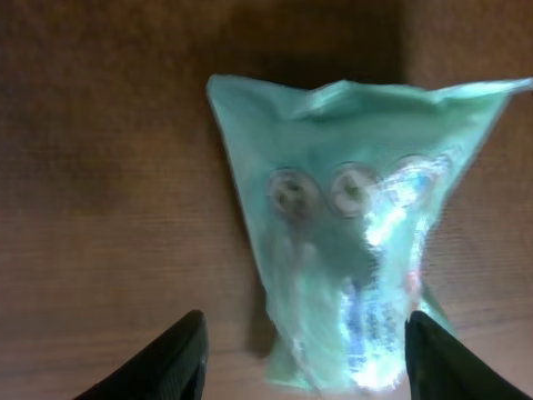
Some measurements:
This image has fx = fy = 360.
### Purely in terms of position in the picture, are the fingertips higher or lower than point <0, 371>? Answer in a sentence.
The fingertips are higher in the picture.

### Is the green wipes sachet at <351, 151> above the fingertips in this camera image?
Yes.

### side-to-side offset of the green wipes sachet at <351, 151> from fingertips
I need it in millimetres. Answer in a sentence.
Seen from the wrist camera, the green wipes sachet at <351, 151> is offset from the fingertips by 13 millimetres right.

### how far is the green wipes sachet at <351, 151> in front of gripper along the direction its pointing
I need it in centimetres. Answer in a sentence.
Only counting the approach direction, the green wipes sachet at <351, 151> is forward of the fingertip plane by 1.6 centimetres.

